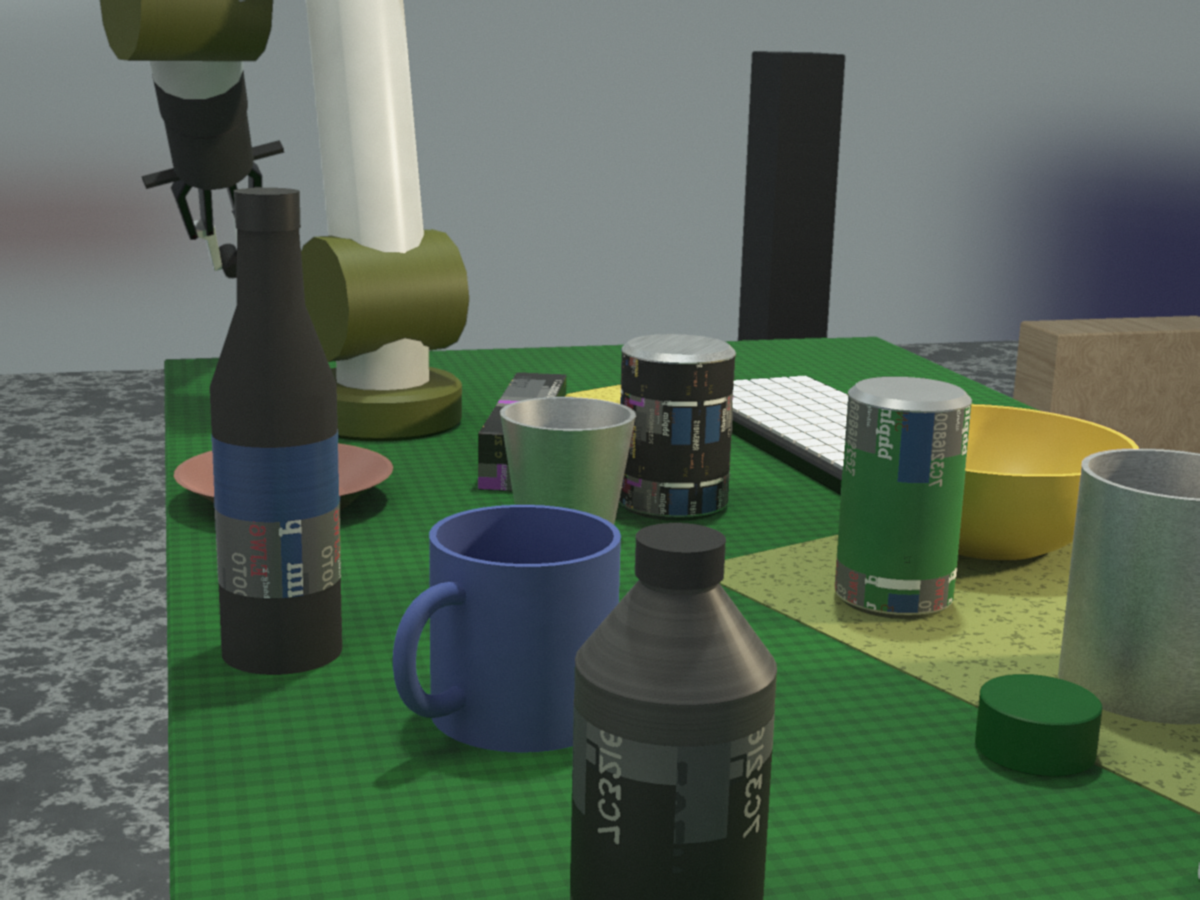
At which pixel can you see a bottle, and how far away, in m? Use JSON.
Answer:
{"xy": [672, 734], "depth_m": 0.492}

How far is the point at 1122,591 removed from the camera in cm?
71.3

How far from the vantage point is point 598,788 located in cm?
50.9

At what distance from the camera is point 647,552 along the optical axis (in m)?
0.501

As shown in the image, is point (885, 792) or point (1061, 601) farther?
point (1061, 601)

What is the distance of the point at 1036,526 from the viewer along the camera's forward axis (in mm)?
890

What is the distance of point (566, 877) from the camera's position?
578 mm

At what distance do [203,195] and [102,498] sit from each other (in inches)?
102.47

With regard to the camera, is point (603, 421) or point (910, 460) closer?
point (910, 460)

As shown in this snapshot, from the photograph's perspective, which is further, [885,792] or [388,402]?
[388,402]

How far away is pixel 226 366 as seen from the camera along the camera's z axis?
0.720 m

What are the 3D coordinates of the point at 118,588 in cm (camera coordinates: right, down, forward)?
(-99.9, 28.7, 318.4)

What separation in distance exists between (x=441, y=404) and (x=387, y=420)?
0.046 meters

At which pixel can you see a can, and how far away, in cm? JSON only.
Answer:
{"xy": [901, 496], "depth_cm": 81.5}

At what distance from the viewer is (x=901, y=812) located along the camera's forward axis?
63.3 centimetres

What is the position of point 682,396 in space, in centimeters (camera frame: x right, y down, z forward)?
(5.2, -3.4, 97.0)

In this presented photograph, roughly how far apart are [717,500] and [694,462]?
0.115 feet

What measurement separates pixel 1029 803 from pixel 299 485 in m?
0.358

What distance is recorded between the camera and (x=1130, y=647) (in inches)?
28.18
